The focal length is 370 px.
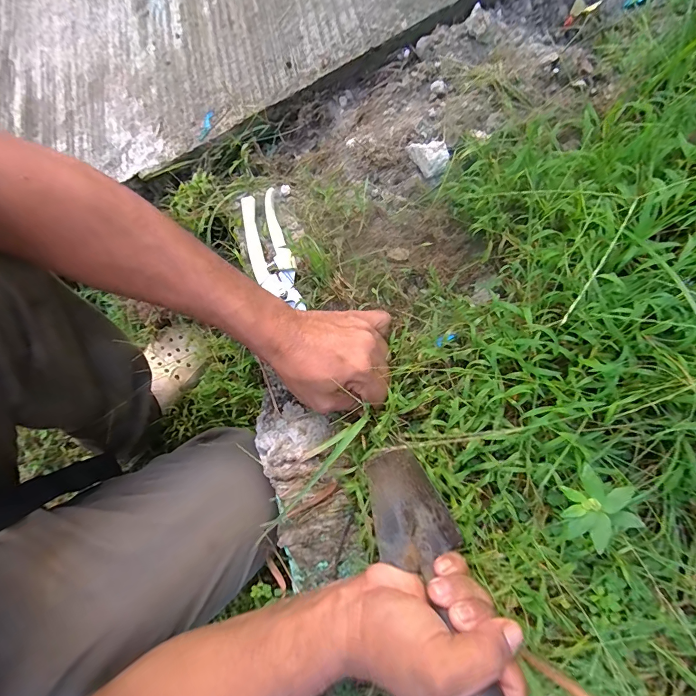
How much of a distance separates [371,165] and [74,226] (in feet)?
0.983

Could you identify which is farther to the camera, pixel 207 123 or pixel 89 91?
pixel 89 91

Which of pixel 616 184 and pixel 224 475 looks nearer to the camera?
pixel 616 184

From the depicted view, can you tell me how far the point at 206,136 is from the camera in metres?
0.476

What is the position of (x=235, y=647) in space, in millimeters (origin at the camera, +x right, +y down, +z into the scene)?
(-78, 209, 261)

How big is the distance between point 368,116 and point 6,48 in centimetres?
70.6

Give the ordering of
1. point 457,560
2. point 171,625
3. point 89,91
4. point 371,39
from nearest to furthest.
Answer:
point 457,560, point 171,625, point 371,39, point 89,91

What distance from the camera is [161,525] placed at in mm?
343

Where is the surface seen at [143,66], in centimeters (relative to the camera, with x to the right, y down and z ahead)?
(-29.6, -40.6, 54.0)

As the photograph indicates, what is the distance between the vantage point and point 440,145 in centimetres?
39.5

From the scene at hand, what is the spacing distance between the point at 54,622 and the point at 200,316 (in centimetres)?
28.2

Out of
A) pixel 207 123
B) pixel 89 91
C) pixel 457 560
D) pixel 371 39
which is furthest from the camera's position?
pixel 89 91

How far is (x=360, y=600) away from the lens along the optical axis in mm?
247

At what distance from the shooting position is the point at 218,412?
57.3 centimetres

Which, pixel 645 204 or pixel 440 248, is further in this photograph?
pixel 440 248

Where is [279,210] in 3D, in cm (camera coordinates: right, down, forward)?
(-7.6, -15.4, 41.9)

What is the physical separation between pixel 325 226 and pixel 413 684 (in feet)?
1.226

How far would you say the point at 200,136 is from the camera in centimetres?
48.0

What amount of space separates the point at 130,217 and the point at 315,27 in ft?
1.278

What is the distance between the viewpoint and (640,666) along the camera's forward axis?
0.304 metres

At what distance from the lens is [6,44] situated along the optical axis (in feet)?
2.166

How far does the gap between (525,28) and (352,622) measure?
60.6cm

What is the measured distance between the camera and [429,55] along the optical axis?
430 millimetres
